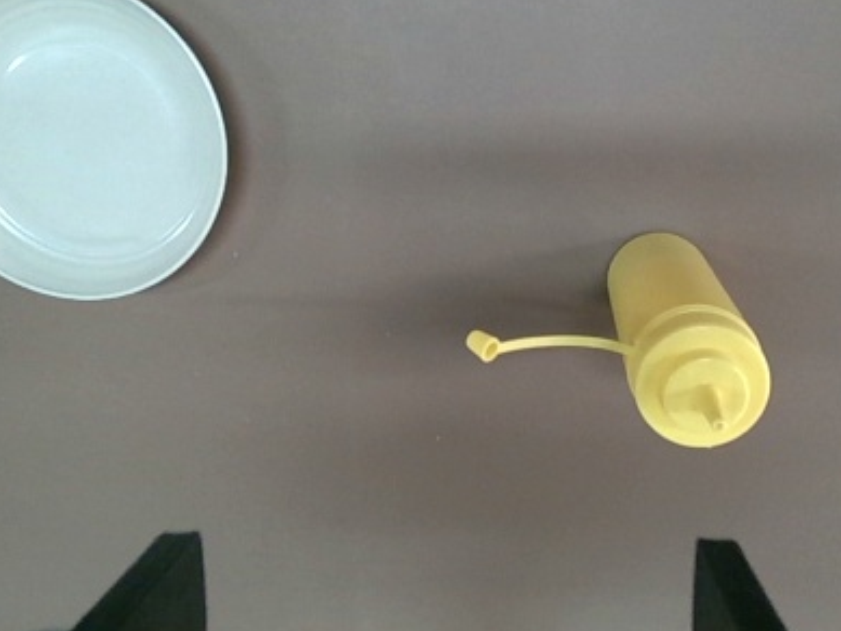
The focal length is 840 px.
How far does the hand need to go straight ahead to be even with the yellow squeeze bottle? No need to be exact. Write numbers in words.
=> Eighteen centimetres
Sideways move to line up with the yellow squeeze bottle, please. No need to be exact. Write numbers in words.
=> Right nine centimetres
